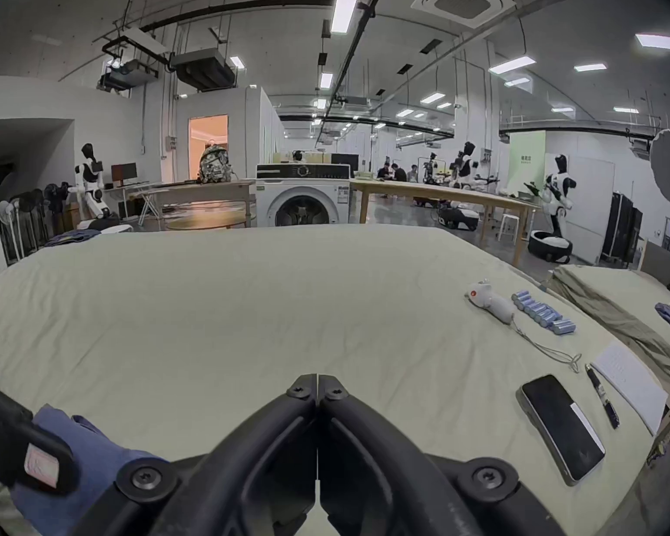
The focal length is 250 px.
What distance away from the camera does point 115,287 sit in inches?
17.24

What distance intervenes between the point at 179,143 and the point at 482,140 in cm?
800.7

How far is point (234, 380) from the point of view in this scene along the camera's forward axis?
0.273 m

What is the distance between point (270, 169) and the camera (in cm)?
140.2

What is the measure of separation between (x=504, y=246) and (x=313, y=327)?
13.012 ft

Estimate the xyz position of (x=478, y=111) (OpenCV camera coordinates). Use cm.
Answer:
(387.3, -409.9, 498.6)

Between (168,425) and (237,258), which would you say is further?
(237,258)

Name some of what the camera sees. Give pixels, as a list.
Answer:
- phone [560, 424]

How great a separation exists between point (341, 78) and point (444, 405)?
7750mm

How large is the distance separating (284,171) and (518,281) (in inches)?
52.36

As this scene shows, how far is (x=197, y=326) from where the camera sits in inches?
14.19

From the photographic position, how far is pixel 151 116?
4129mm

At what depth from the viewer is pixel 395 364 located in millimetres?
317

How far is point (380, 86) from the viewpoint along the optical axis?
7.004 m

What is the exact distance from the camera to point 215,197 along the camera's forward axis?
60.27 inches

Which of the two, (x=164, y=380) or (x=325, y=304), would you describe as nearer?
(x=164, y=380)

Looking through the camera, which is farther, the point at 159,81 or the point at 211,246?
the point at 159,81

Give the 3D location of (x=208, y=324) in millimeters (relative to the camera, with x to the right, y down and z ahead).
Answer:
(-212, 95, 372)
